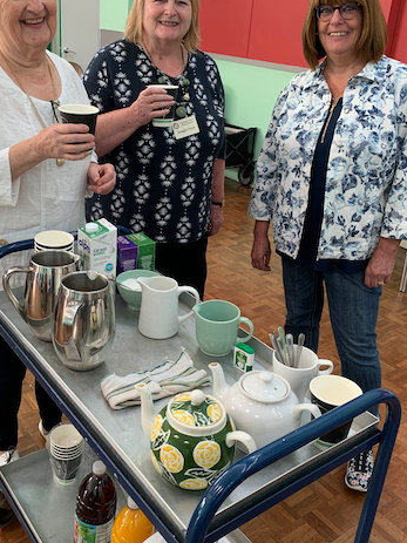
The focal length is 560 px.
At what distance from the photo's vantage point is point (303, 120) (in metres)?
1.73

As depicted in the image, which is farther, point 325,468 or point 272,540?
point 272,540

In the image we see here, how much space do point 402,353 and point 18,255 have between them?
6.80ft

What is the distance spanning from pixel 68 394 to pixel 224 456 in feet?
1.19

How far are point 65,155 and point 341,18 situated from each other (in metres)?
0.93

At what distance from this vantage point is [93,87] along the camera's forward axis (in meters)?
1.71

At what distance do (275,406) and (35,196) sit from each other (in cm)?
86

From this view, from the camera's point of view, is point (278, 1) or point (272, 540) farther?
point (278, 1)

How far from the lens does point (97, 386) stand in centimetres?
112

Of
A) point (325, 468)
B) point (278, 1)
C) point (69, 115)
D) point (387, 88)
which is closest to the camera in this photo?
point (325, 468)

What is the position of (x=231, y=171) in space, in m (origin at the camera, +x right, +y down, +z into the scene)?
(0.29, -1.02, 5.72)

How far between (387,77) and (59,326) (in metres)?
1.19

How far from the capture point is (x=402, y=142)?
167 centimetres

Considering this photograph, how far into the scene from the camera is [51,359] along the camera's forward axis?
1196mm

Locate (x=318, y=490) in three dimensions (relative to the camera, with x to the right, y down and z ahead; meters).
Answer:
(0.40, 0.76, 1.97)

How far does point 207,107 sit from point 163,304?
85 cm

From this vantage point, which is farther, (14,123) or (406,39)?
(406,39)

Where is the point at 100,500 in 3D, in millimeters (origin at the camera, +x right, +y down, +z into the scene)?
(-253, 558, 1366)

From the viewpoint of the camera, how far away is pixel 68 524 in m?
1.48

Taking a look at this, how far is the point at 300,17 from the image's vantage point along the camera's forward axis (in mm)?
4653

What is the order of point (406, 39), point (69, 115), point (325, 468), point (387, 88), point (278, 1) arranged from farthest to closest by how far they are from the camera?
point (278, 1) > point (406, 39) > point (387, 88) > point (69, 115) > point (325, 468)

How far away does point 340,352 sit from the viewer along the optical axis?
6.16 ft

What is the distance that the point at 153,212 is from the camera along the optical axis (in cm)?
183
